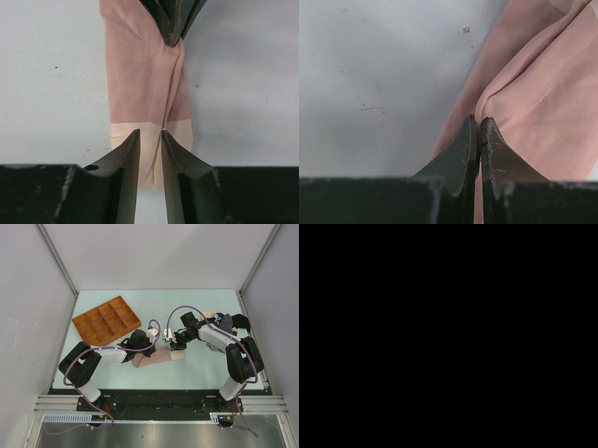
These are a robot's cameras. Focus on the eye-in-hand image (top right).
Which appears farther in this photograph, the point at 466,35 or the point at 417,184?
the point at 466,35

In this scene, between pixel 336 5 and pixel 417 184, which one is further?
pixel 336 5

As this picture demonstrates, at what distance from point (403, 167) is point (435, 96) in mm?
43

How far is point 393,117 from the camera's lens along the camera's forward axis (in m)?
0.175

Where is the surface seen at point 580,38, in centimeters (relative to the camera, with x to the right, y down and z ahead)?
(7.0, -3.9, 15.5)

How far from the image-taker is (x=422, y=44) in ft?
0.573

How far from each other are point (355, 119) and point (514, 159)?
10.7 cm

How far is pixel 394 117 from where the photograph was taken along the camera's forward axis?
175 mm

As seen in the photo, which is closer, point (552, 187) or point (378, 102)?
point (552, 187)

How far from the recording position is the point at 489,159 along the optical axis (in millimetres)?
94

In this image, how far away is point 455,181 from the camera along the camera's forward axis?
7.9 cm

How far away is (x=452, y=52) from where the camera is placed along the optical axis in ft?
0.576

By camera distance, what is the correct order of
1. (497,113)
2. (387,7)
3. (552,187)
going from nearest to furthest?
(552,187)
(497,113)
(387,7)

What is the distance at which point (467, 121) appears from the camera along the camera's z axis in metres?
0.138

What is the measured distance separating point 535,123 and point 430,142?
5.9cm

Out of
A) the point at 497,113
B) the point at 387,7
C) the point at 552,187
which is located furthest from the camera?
the point at 387,7

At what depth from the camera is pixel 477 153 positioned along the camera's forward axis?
0.107 meters

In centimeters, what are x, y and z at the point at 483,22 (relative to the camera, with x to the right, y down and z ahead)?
(2.1, -5.2, 17.6)

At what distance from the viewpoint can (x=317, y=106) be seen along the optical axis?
0.173m

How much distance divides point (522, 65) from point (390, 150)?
85mm

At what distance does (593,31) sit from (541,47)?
30mm

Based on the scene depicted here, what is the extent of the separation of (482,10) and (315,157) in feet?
0.402

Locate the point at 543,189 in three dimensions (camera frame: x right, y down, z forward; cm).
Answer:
(1.1, 0.9, 3.4)
